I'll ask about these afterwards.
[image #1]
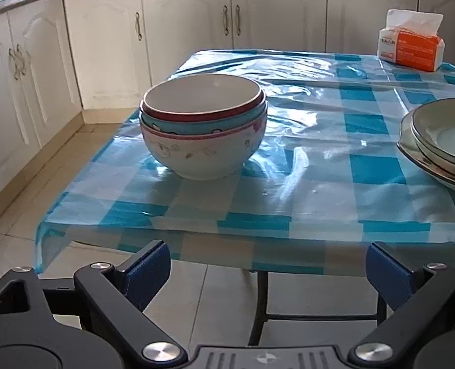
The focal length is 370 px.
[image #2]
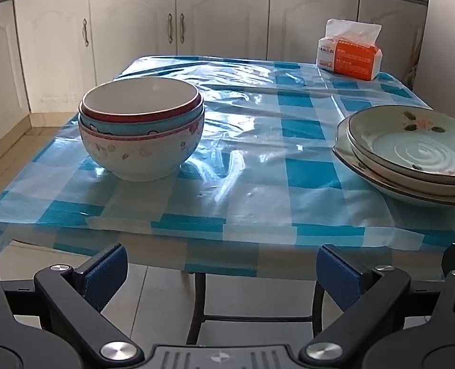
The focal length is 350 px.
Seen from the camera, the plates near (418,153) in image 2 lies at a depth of 325 mm.
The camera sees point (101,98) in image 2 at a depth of 327 mm.
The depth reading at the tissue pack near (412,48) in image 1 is 604 mm.
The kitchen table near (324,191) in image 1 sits 315 mm from the camera.
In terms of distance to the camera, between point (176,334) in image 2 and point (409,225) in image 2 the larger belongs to point (176,334) in image 2.
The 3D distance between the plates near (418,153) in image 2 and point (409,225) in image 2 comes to 88 mm.
